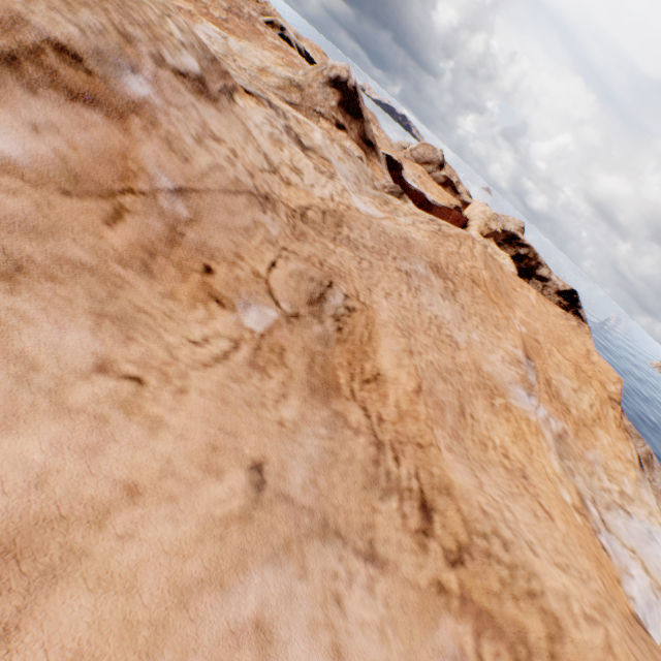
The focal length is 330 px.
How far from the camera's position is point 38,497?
170 cm

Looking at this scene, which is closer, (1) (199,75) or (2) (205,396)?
(2) (205,396)

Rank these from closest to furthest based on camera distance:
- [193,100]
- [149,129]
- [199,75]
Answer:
[149,129] < [193,100] < [199,75]

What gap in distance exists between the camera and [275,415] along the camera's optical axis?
385 cm

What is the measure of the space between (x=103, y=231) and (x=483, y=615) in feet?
18.5

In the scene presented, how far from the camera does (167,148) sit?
458 centimetres

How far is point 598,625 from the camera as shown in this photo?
3.68 meters

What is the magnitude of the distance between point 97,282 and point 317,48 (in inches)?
1852

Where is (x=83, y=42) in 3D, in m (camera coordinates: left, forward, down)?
(2.92, 3.91, -3.40)

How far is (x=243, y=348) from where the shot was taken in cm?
416

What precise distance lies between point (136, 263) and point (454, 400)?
5.60 m

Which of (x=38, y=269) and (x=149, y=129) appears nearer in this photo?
(x=38, y=269)

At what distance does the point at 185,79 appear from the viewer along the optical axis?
5465 millimetres

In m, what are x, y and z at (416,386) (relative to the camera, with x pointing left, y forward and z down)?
(-1.48, 5.67, 0.97)

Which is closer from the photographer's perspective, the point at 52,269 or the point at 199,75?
the point at 52,269

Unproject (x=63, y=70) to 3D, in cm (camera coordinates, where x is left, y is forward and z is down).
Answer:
(290, 359, -282)

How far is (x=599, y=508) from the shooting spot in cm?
666

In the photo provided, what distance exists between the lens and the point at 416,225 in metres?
10.7

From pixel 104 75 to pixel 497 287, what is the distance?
9933 mm

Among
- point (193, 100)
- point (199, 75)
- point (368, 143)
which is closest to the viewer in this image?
point (193, 100)

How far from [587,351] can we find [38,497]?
13.2m

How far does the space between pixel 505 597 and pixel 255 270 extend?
518cm

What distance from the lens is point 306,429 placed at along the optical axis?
4.14 m
